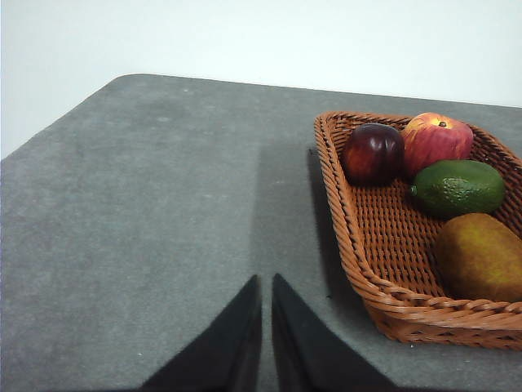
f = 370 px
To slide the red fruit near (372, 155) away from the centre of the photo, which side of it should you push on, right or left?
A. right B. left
B

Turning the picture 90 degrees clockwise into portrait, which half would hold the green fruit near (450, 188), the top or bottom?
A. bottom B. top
A

